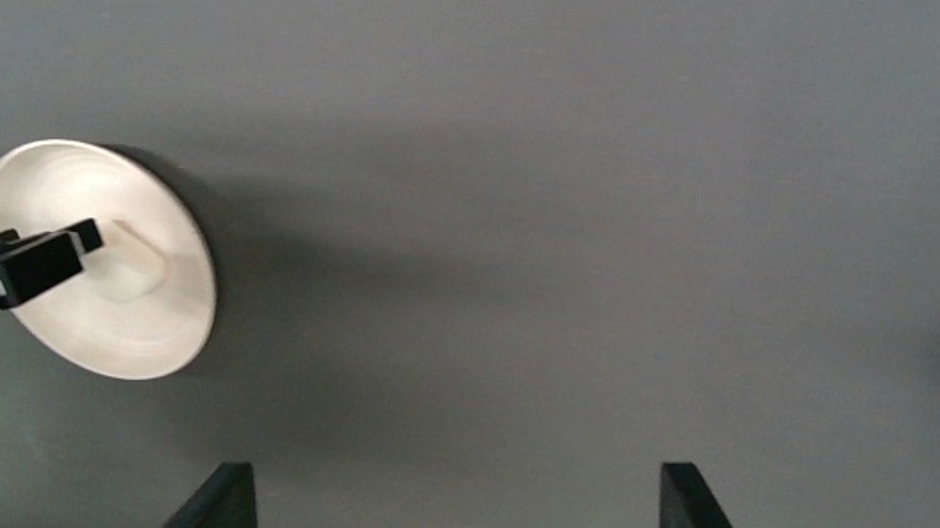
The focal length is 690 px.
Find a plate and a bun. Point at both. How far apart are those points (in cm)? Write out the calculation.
Plate: pixel (116, 334), depth ≈ 56.4 cm
Bun: pixel (134, 264), depth ≈ 53.6 cm
Difference in the image plane ≈ 6.5 cm
Depth difference = 56.4 - 53.6 = 2.8 cm
Total distance = sqrt(difference in the image plane^2 + depth difference^2) = sqrt(6.5^2 + 2.8^2) = 7.1 cm
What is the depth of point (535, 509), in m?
0.553
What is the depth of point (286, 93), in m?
0.463
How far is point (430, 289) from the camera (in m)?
0.497
